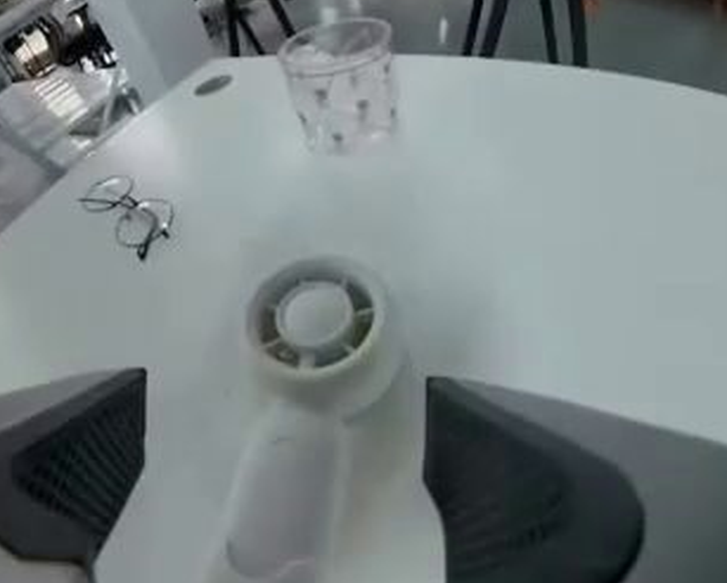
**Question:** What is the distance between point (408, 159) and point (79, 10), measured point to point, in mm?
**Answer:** 2688 mm

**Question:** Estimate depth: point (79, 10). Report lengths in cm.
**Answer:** 134.6 cm

